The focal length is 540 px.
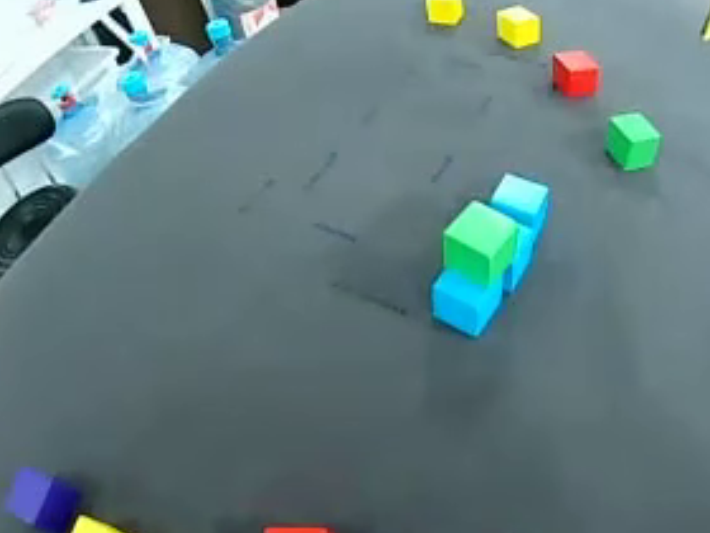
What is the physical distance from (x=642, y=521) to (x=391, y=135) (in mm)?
328

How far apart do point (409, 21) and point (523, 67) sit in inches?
5.92

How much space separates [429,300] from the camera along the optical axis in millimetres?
322

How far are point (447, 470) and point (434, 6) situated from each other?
18.41 inches

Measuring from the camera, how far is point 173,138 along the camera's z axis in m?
0.477

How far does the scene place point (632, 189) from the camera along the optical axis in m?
0.357

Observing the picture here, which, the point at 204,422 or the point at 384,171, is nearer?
the point at 204,422

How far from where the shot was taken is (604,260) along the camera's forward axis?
32.2cm

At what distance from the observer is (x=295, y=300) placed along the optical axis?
13.26 inches

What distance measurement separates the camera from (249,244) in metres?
0.373

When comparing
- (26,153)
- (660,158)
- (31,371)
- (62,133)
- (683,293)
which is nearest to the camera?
(683,293)

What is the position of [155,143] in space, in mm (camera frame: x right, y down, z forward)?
(-186, -123, 479)

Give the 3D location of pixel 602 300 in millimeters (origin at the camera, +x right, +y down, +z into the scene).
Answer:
(153, 16, 304)

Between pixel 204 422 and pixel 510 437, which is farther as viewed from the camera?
pixel 204 422

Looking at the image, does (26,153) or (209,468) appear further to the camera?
(26,153)

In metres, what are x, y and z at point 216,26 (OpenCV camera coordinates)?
(-0.334, -0.628, 1.244)

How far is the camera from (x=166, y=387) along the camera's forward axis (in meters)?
0.312

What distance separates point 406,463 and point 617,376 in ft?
0.427

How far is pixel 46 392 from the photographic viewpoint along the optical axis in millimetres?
323

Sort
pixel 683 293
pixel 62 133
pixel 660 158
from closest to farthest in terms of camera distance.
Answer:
pixel 683 293 < pixel 660 158 < pixel 62 133

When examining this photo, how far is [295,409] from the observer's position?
29.0 centimetres

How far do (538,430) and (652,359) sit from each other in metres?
0.086

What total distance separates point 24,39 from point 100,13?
25.1 centimetres
